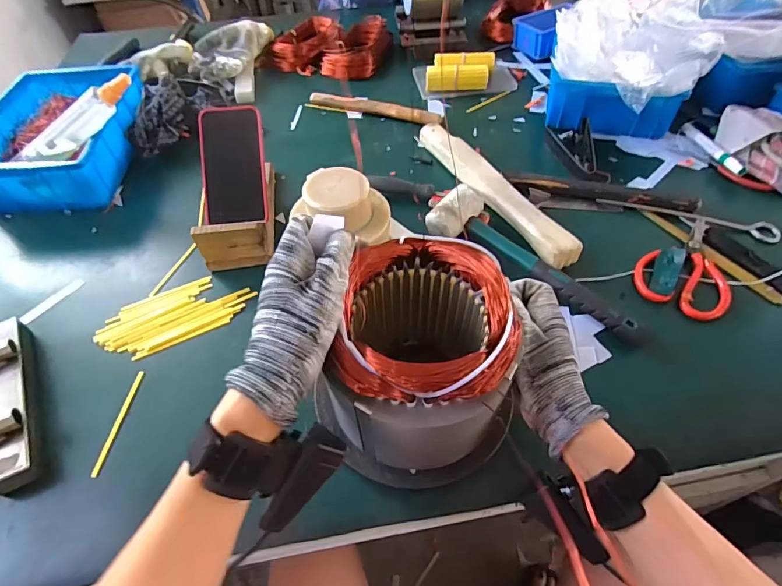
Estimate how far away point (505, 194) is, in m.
0.612
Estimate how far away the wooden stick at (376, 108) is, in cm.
78.2
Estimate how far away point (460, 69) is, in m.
0.805
